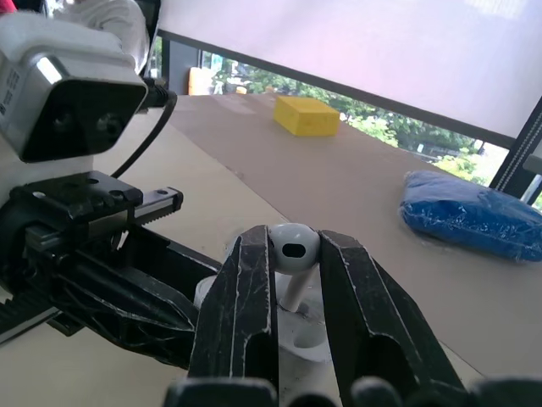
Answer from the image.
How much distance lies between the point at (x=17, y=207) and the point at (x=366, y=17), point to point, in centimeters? About 90.1 cm
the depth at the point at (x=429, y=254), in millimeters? About 370 mm
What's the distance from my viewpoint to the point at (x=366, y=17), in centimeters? About 81.8 cm
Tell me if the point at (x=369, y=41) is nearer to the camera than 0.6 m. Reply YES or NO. NO
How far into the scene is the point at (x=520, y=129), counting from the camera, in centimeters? About 68.1 cm
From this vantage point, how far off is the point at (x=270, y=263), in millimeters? About 79 mm
